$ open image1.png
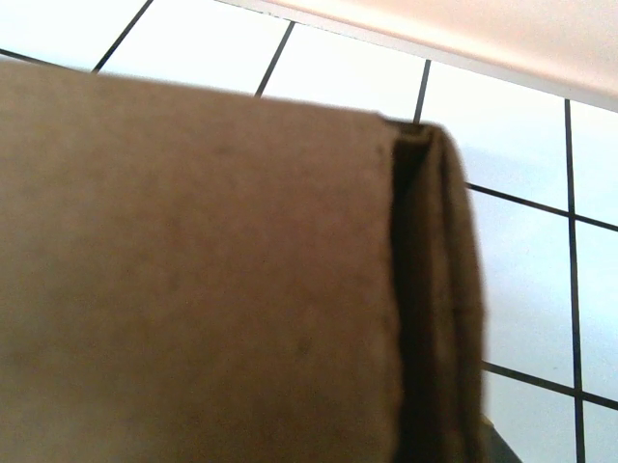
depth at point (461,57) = 27 cm.
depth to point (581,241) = 21 cm.
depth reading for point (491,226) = 21 cm.
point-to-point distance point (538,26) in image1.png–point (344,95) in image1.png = 15 cm.
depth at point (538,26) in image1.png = 26 cm.
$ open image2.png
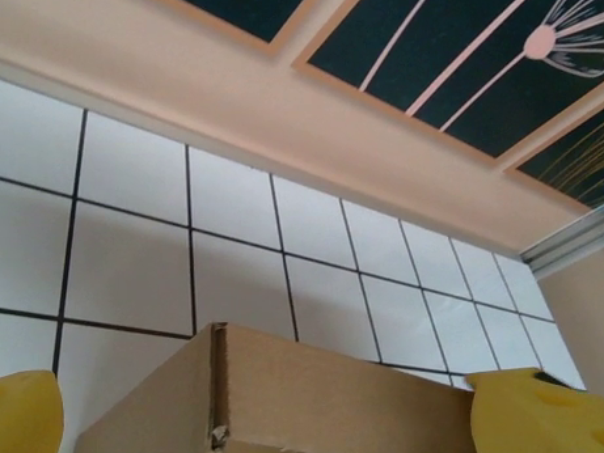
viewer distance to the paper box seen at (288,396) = 21 cm.
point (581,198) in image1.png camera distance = 23 cm.
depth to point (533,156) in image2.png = 68 cm.
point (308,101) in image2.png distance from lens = 53 cm.
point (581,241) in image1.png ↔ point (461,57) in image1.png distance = 15 cm.
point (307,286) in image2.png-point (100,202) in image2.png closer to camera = Point (100,202) in image2.png.
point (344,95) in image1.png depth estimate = 24 cm.
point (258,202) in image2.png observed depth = 52 cm.
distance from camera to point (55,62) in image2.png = 43 cm.
